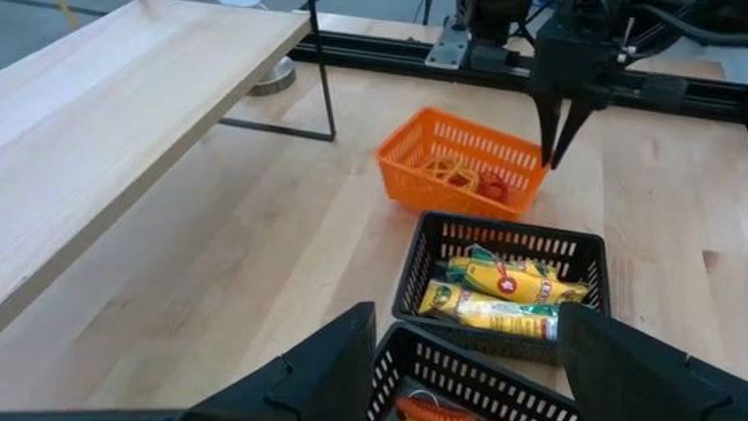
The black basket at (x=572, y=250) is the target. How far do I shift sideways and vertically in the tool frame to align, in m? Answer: 0.115m right and 0.079m down
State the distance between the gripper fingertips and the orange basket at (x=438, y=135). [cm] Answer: 38.4cm
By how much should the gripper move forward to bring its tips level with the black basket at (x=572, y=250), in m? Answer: 0.250m
